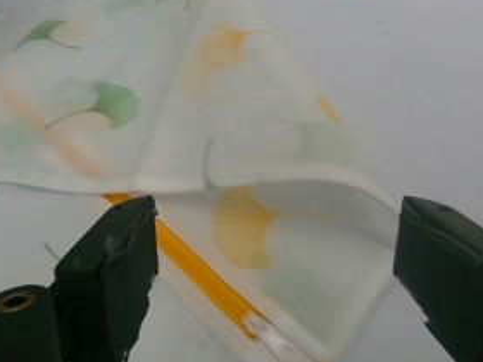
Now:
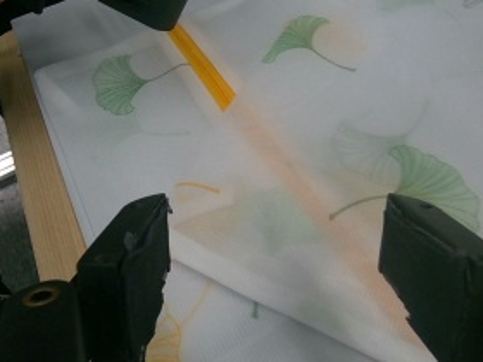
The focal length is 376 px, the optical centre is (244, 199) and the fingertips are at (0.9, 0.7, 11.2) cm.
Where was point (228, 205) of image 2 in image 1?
out of view
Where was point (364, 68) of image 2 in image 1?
[87, 45]
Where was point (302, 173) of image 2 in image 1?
[32, 109]
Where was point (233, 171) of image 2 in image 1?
out of view
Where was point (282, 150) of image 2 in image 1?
[19, 99]
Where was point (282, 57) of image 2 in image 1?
[26, 46]
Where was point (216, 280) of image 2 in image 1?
out of view
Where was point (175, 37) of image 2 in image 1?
out of view
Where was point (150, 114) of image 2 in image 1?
out of view
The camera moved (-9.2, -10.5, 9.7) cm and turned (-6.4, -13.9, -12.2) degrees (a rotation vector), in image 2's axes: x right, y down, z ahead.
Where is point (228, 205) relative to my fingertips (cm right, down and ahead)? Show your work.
Match in image 1: out of view, so can't triangulate
Estimated depth ≈ 17.8 cm
Right of the camera = (x − centre x) × depth ÷ focal length = (228 − 244) × 17.8 ÷ 376 = -0.8 cm
Down from the camera = (y − centre y) × depth ÷ focal length = (205 − 199) × 17.8 ÷ 376 = 0.3 cm
From the fingertips = (right, down, depth) − fingertips = (-0.8, 0.3, 17.8) − (0.9, 0.7, 11.2) = (-1.7, -0.4, 6.6) cm
If I closed now, would that point be between the fingertips? no
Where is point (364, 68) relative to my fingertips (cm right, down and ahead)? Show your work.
Match in image 1: (87, 45)
Lens distortion: small
Corrected for the turn = (87, 45) rotated by (6.4, 13.9, 12.2) degrees = (219, -16)
Shift in x = 219 − 364 = -145 px
Pixels from centre = 219 − 244 = -25 px
Depth = (focal length × move right − pixels from centre × move ahead) ÷ shift = (376 × (-9.2) − (-25) × 9.7) ÷ (-145) = (-3459.2 − (-242.5)) ÷ (-145) = -3216.7 ÷ (-145) = 22.2 cm
Right of the camera = (x − centre x) × depth ÷ focal length = (364 − 244) × 22.2 ÷ 376 = 7.1 cm
Down from the camera = (y − centre y) × depth ÷ focal length = (68 − 199) × 22.2 ÷ 376 = -7.7 cm
From the fingertips = (right, down, depth) − fingertips = (7.1, -7.7, 22.2) − (0.9, 0.7, 11.2) = (6.2, -8.4, 11.0) cm
If I closed now, would that point be between the fingertips? no
